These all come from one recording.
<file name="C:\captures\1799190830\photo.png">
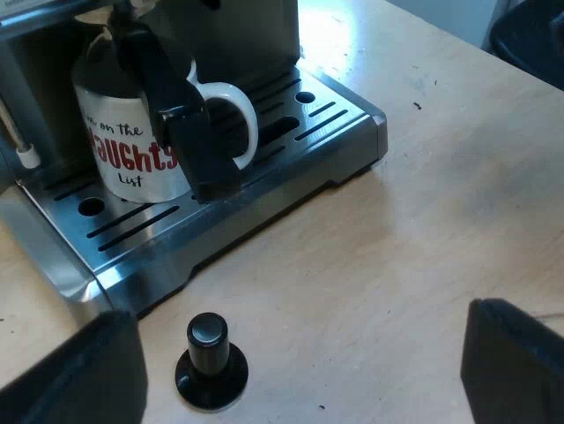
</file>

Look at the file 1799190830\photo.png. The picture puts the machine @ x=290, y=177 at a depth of 43.8 centimetres.
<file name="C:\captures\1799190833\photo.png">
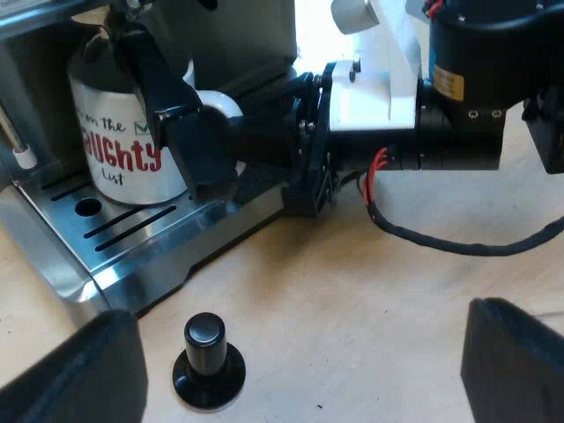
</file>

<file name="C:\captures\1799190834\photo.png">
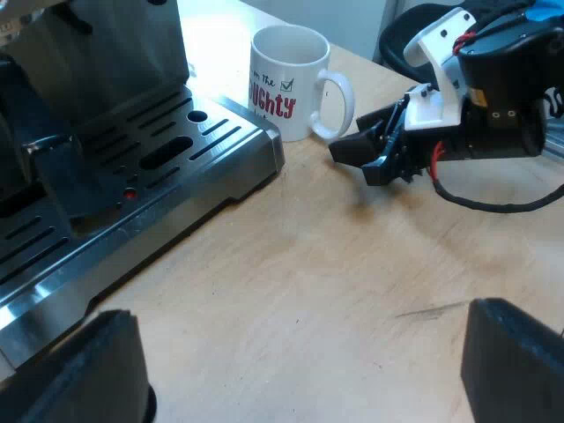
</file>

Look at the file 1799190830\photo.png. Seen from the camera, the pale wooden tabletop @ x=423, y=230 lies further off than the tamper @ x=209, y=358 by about 14.5 centimetres.
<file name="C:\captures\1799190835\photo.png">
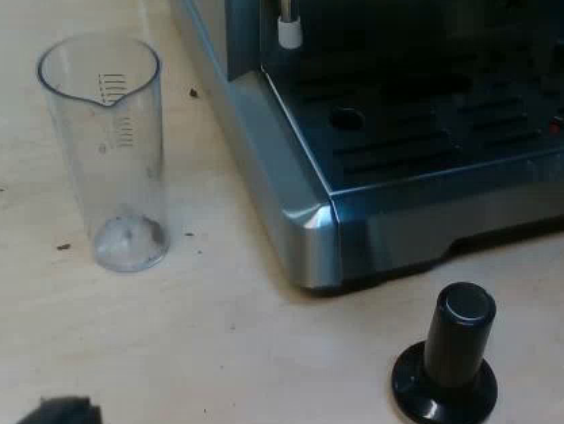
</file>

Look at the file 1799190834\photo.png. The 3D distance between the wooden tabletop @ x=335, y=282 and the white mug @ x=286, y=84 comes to 20.2 centimetres.
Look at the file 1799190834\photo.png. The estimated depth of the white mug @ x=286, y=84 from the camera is 52.0 centimetres.
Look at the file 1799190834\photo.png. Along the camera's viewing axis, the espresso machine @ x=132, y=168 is 44.0 centimetres out.
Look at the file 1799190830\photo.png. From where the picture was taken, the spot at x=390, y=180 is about 51.3 centimetres away.
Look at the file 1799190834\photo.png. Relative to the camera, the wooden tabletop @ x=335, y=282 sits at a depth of 45.1 centimetres.
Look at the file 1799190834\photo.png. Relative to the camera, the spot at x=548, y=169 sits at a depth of 58.4 centimetres.
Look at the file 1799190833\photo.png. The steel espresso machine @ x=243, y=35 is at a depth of 47.9 centimetres.
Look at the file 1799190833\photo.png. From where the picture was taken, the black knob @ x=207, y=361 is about 33.0 centimetres away.
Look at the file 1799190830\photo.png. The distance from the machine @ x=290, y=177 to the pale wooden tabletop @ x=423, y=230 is 13.1 centimetres.
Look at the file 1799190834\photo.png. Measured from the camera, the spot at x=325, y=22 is 145.1 centimetres away.
